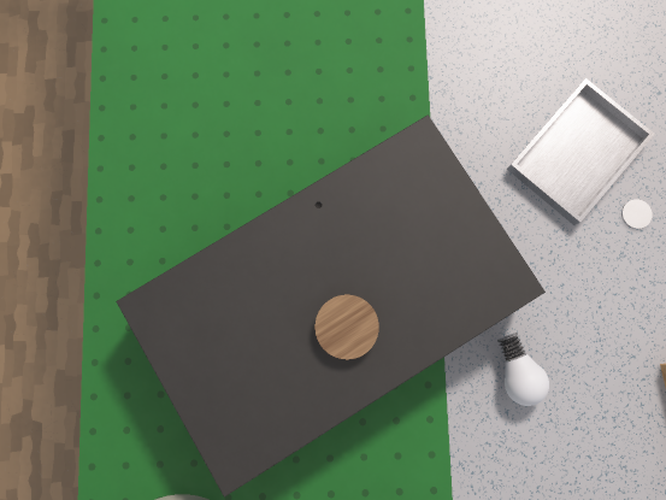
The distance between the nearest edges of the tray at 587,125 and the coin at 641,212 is 16 millimetres.
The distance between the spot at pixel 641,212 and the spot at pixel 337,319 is 219 millimetres.
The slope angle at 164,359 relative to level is 0°.
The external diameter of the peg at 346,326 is 34 millimetres.
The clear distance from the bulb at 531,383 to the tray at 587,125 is 81 millimetres.
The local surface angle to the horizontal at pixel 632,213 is 0°.
